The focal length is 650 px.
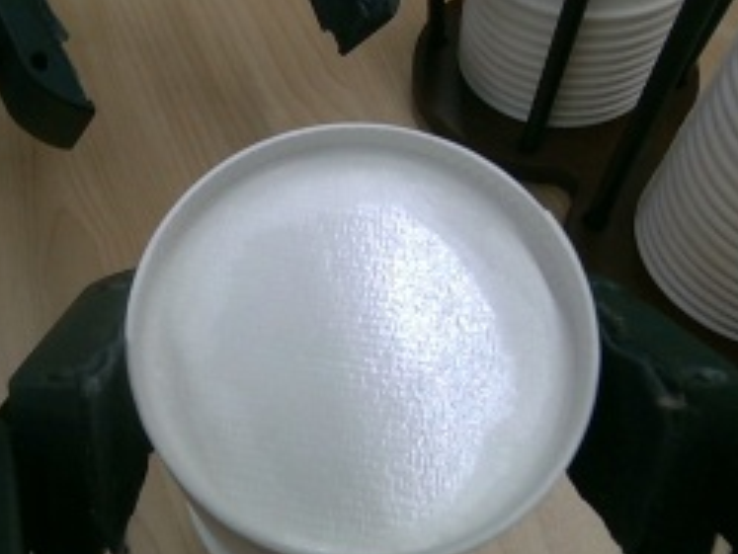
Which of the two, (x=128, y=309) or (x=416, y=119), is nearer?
(x=128, y=309)

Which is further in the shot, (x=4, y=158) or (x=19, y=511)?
(x=4, y=158)

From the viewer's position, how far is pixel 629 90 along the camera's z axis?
0.771ft

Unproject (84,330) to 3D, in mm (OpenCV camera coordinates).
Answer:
(-35, 7, 76)

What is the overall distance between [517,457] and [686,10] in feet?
0.414

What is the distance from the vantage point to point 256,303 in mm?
83

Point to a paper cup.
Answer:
(360, 354)

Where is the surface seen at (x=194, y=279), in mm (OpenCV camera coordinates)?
(-23, 0, 83)

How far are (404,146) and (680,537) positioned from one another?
2.32 inches

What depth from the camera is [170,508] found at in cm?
19.2

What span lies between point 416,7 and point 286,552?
27.7 centimetres

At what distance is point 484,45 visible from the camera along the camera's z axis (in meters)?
0.234

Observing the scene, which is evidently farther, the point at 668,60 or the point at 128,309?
the point at 668,60

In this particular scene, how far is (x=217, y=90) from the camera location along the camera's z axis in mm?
277

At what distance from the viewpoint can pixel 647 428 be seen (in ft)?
0.251

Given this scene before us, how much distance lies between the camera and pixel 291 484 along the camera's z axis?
7.4 cm

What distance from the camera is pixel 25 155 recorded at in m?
0.264

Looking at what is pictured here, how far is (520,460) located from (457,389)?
0.035ft
